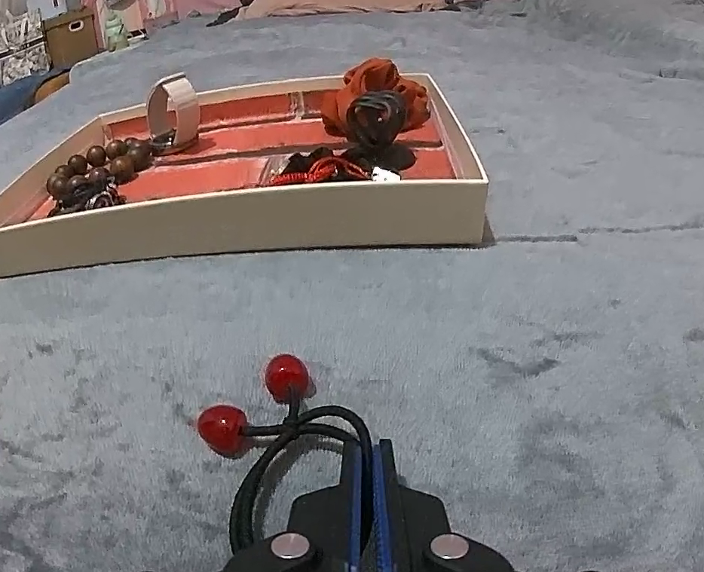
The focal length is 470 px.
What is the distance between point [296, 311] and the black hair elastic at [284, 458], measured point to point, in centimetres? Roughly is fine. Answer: 7 cm.
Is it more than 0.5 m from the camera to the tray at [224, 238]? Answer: No.
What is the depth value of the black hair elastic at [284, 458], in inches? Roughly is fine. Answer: 5 in.
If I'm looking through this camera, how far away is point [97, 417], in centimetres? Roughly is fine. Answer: 15 cm.
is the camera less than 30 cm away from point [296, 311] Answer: Yes.
